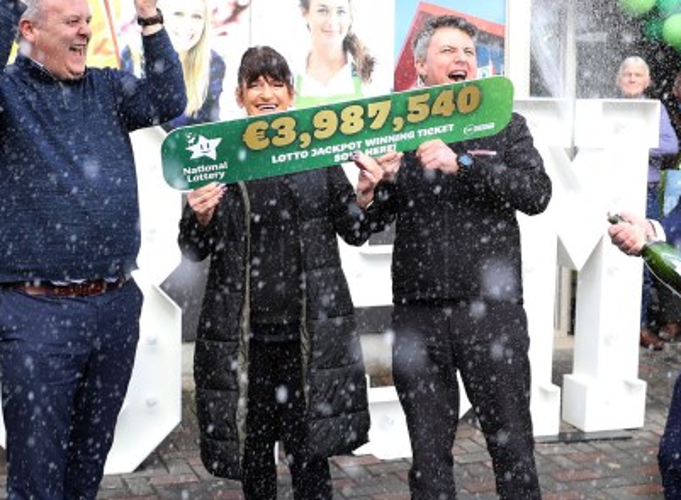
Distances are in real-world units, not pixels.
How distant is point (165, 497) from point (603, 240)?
2.67 m

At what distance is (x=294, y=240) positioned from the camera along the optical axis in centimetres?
412

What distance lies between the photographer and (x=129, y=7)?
24.9 ft

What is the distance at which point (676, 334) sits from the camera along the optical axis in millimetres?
8961

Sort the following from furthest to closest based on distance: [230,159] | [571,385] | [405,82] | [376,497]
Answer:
[405,82] → [571,385] → [376,497] → [230,159]

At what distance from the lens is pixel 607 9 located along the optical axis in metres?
8.91

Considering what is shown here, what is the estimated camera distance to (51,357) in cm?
395

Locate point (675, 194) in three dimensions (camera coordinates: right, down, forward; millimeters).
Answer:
(2272, -375, 8419)

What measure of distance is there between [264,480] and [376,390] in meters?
1.95

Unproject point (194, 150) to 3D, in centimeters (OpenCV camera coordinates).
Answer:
(-43, -29, 370)

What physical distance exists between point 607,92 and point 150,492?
196 inches

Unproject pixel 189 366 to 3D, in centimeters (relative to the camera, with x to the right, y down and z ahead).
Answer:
(-93, 71, 777)

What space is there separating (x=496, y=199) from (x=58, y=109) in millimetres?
1452

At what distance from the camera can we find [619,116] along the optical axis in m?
6.60

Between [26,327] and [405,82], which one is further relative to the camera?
[405,82]

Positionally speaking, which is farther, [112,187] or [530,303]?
[530,303]

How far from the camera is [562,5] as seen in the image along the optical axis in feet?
29.1

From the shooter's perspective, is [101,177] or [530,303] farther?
[530,303]

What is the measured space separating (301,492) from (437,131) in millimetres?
1310

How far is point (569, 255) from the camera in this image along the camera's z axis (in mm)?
6660

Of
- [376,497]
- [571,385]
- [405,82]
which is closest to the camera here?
[376,497]

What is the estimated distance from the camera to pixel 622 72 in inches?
337

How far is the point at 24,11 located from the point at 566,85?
19.2 ft
